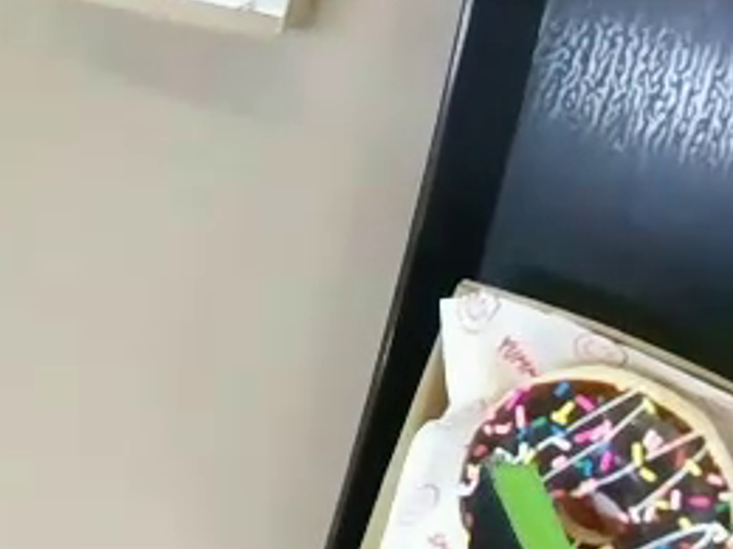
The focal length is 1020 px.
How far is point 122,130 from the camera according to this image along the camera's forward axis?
42.7 cm

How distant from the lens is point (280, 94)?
389 millimetres

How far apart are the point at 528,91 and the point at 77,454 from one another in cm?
28.0

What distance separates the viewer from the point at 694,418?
0.983ft

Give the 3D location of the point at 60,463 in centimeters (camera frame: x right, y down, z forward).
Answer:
(-14.8, 9.5, 48.3)

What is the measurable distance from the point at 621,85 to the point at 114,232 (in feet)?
0.754

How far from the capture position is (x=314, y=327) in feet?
1.322

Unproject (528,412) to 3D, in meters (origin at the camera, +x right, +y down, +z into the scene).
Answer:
(0.052, 0.044, 0.322)

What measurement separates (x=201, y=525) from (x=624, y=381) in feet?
0.728

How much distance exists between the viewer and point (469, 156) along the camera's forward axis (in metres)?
0.339

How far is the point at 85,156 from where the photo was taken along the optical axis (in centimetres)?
43.8

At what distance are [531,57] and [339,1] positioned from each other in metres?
0.079

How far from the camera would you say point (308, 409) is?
41.1 centimetres

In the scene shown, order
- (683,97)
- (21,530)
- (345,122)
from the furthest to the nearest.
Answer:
(21,530) > (345,122) > (683,97)

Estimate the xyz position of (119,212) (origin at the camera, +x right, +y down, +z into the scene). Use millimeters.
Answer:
(-107, -27, 436)

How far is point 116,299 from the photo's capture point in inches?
17.54

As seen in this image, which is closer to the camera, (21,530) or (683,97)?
(683,97)

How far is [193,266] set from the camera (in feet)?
1.390

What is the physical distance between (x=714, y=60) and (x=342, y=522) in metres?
0.209

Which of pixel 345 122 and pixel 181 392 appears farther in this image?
pixel 181 392

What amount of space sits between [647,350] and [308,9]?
177 mm

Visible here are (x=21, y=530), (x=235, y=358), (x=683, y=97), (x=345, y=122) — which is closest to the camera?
(x=683, y=97)

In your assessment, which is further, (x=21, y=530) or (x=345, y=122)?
(x=21, y=530)
